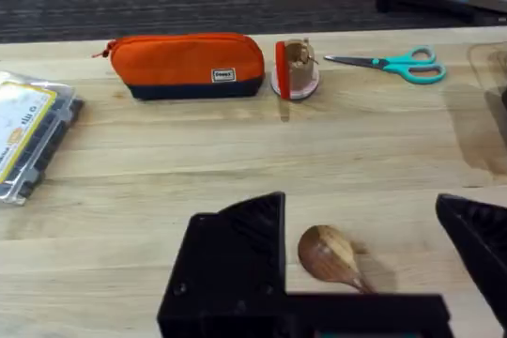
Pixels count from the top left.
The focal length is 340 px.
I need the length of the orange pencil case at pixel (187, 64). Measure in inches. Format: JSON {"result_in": 9.1}
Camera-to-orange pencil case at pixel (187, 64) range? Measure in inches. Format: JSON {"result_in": 20.3}
